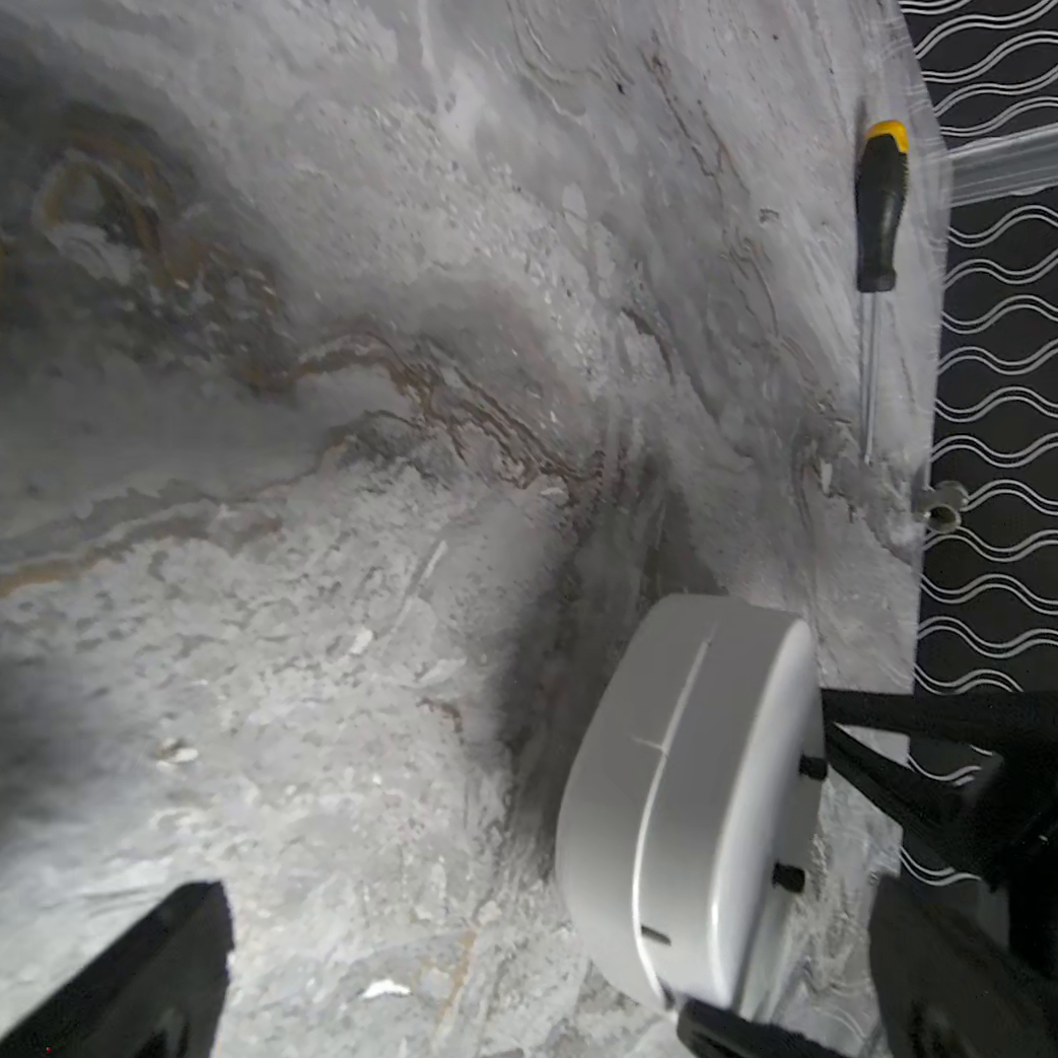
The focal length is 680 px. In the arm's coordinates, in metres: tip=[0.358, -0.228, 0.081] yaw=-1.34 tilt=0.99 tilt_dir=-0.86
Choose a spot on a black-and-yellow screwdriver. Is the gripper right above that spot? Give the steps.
Black-and-yellow screwdriver: pixel (885, 153)
Spot straight below the gripper: (284, 794)
Error right in the picture ≈ 0.363 m
Error up in the picture ≈ 0.232 m
Picture right, in the arm's axes = (cos(yaw), sin(yaw)) = (cos(-1.34), sin(-1.34)) = (0.229, -0.973)
Picture up, in the arm's axes = (-sin(yaw), cos(yaw)) = (0.973, 0.229)
Move = error right × picture right + error up × picture up = 0.363 × (0.229, -0.973) + 0.232 × (0.973, 0.229) = (0.309, -0.300) m
Goal = tip + move = (0.358, -0.228) + (0.309, -0.300) = (0.667, -0.528) m
Distance to move = √(0.309² + (-0.300)²) = 0.431 m
Lined up (within 0.02 m)? 0.431 ≥ 0.02, so no
